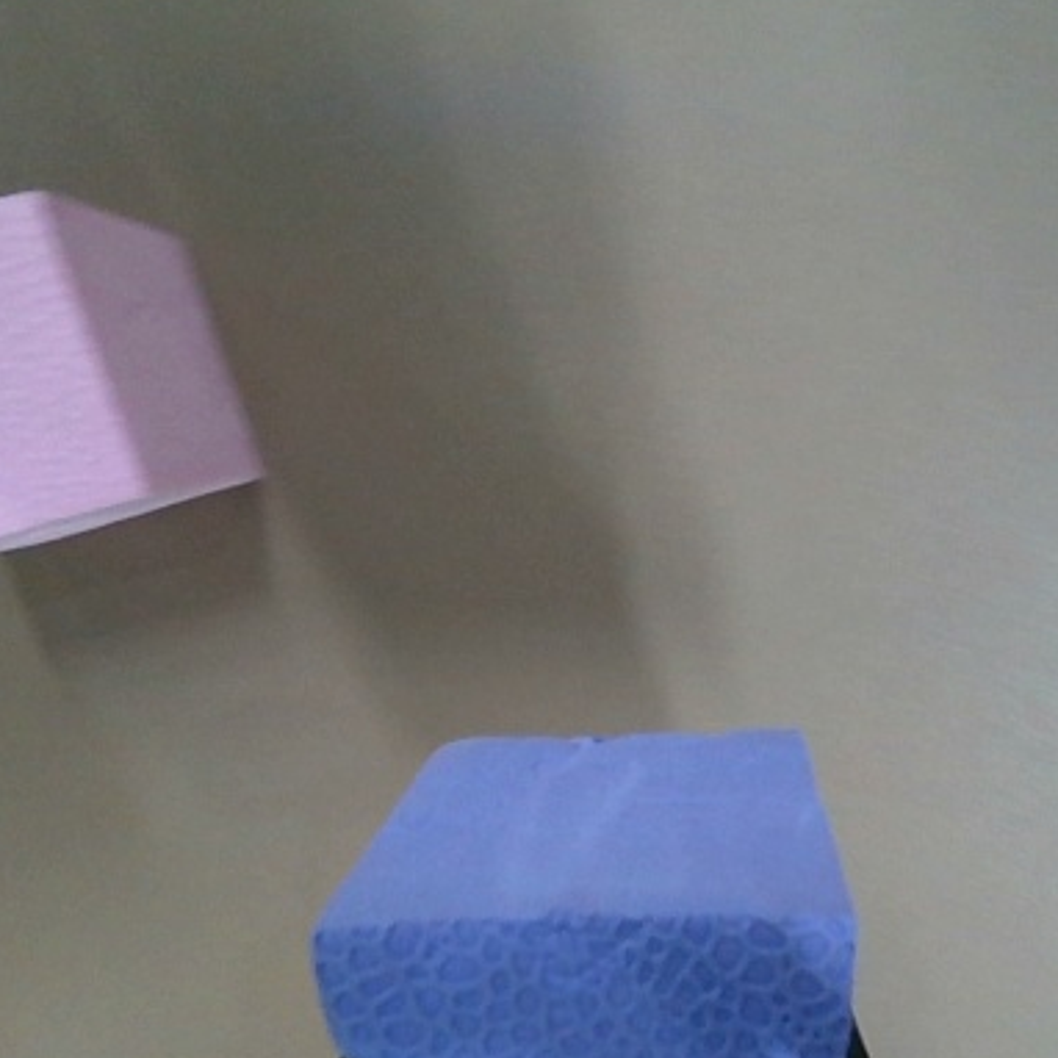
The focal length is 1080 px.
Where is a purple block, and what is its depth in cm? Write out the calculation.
Location: (585, 948)
Endpoints: (330, 1023), (847, 1008)
Size in the image = √((847 − 330)² + (1023 − 1008)²) = 517 px
True size ≈ 5.8 cm
Depth = focal length × true size ÷ size in the image = 1080 × 5.8 ÷ 517 = 12.1 cm
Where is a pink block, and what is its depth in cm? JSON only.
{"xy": [12, 380], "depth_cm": 20.1}
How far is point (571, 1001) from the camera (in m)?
0.118
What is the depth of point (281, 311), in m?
0.261
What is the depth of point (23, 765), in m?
0.294
